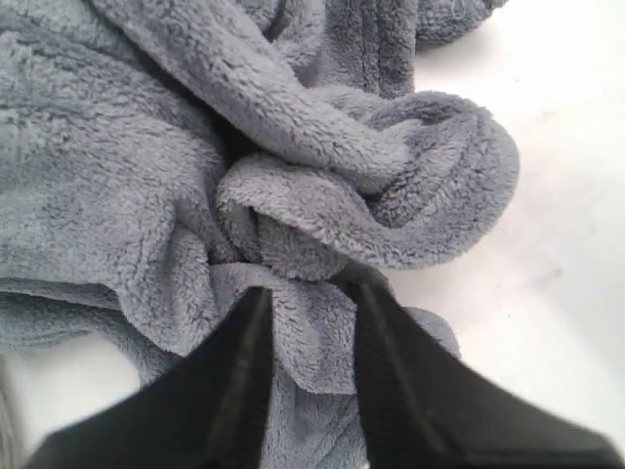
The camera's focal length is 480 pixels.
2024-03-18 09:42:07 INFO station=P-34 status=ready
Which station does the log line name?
The log line names station P-34.

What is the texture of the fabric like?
It looks soft and fuzzy, with a short fluffy pile.

What is the lateral distance, with direction, from the gripper tips to the towel seen at (293, 148) (mm)? Use signs: + is right.
-7

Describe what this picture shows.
A crumpled grey cloth lies on a white surface, with the blurry dark fingers of a gripper reaching in from the bottom edge.

